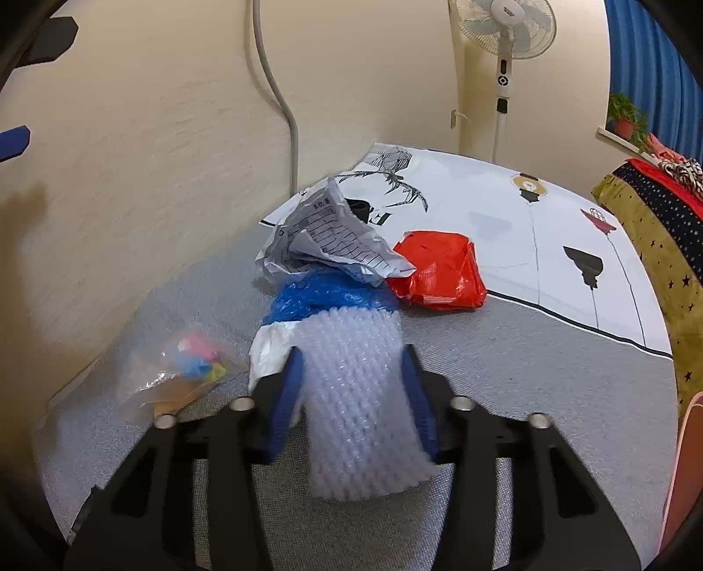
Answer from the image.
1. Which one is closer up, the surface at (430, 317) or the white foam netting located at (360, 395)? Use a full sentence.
Depth-wise, of the surface at (430, 317) and the white foam netting located at (360, 395), the nearer is the white foam netting located at (360, 395).
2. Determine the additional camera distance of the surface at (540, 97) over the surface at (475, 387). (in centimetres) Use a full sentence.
The range offset of the surface at (540, 97) beyond the surface at (475, 387) is 66.3 centimetres.
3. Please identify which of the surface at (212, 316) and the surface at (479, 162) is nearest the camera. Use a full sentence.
From the camera's viewpoint, the closer of the surface at (212, 316) and the surface at (479, 162) is the surface at (212, 316).
